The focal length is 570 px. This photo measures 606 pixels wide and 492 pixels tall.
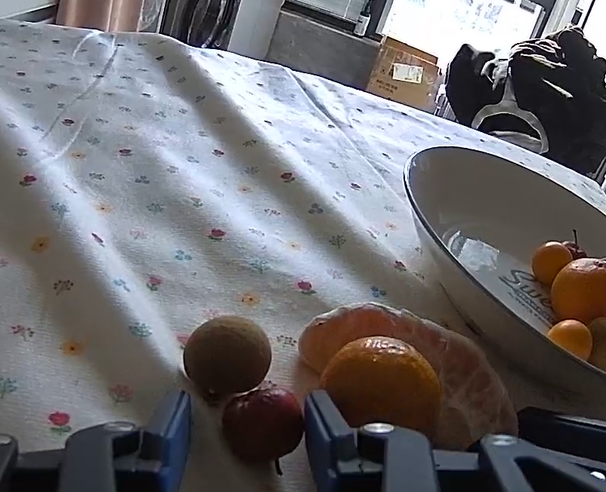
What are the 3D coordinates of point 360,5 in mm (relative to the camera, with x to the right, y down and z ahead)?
(315, -1235, 2700)

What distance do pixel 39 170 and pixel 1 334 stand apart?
92mm

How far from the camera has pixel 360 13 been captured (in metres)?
2.697

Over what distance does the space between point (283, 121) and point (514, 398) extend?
248 mm

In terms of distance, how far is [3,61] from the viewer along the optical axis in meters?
0.346

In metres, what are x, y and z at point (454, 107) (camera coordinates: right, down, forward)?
(0.354, -0.321, 1.245)

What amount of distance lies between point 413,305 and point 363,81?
8.555 ft

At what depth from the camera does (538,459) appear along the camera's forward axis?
8.7 cm

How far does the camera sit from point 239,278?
229mm

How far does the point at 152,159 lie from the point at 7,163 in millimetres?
80

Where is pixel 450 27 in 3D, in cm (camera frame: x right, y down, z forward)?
(77.3, -112.1, 267.1)

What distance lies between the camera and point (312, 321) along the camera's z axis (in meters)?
0.204

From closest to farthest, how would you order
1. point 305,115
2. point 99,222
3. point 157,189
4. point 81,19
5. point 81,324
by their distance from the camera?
point 81,324 < point 99,222 < point 157,189 < point 305,115 < point 81,19

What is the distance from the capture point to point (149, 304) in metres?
0.200

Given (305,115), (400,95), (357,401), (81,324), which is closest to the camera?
(357,401)

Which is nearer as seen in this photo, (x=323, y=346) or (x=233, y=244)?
(x=323, y=346)

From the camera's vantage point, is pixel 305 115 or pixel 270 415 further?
pixel 305 115

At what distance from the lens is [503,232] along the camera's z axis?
339 mm

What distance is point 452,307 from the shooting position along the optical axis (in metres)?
0.257

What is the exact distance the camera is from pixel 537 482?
8.5 cm

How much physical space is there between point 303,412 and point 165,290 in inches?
3.38

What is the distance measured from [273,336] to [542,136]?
44.95 inches
